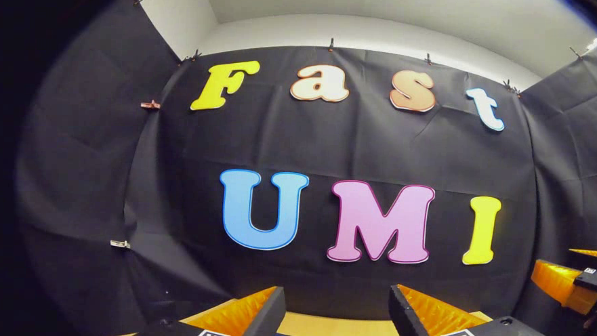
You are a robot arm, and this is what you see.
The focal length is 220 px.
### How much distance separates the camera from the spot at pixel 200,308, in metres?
~0.833 metres.

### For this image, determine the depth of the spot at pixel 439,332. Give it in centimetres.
~5.2 centimetres.

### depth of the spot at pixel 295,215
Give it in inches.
~29.9 inches.

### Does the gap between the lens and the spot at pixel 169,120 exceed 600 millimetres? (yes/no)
Yes.

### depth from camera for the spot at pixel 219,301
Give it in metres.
~0.847 metres.

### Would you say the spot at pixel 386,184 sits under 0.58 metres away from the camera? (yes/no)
No.

